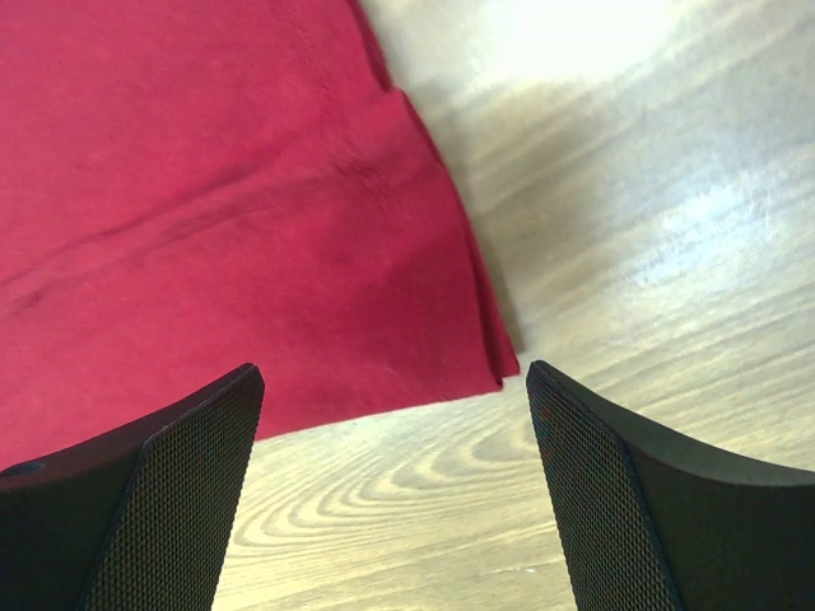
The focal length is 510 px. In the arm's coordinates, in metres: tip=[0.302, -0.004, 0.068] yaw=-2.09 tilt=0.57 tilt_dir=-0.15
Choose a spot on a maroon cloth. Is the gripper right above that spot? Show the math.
Maroon cloth: at (227, 196)
Spot straight below the gripper: (425, 317)
Error right in the image ≈ -0.076 m
Error up in the image ≈ 0.045 m
Image right, in the arm's axes = (cos(yaw), sin(yaw)) = (cos(-2.09), sin(-2.09)) = (-0.496, -0.868)
Image up, in the arm's axes = (-sin(yaw), cos(yaw)) = (0.868, -0.496)
Move = error right * image right + error up * image up = -0.076 * (-0.496, -0.868) + 0.045 * (0.868, -0.496) = (0.077, 0.044) m
Target = tip + move = (0.302, -0.004) + (0.077, 0.044) = (0.379, 0.040) m
Distance to move = sqrt(0.077^2 + 0.044^2) = 0.089 m
Lined up (within 0.02 m)? 0.089 >= 0.02, so no
